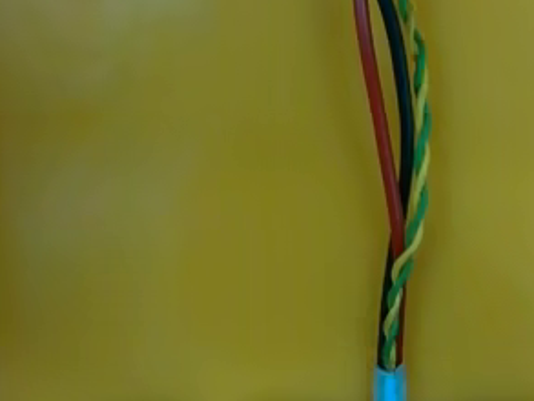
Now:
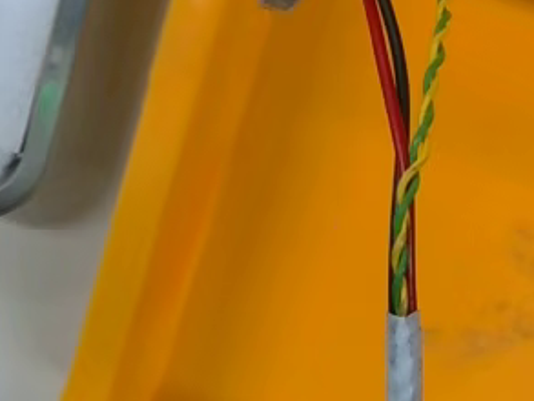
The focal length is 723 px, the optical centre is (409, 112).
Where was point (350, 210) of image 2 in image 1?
[181, 396]
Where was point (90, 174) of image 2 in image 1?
out of view
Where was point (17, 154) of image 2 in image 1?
out of view
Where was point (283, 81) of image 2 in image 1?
out of view
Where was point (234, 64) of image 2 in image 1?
out of view
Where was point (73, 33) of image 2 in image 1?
out of view
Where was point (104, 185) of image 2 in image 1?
out of view
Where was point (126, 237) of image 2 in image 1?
out of view
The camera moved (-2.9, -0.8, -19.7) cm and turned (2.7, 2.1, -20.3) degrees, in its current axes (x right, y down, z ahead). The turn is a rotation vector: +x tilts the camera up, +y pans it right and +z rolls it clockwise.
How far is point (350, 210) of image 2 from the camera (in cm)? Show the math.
Same point in image 1: (181, 396)
Lens distortion: small
Without the rotation = (181, 396) rotated by (-2.7, -2.1, 20.3) degrees = (54, 334)
Shift in x = 54 - 350 = -296 px
Pixels from centre = 54 - 409 = -355 px
Depth = (focal length * move right - pixels from centre * move ahead) / shift = (723 * (-2.9) - (-355) * (-19.7)) / (-296) = (-2096.7 - 6993.5) / (-296) = -9090.2 / (-296) = 30.7 cm
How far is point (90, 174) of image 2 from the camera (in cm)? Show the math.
Same point in image 1: out of view, so can't triangulate
Depth by eye ~ 30.8 cm
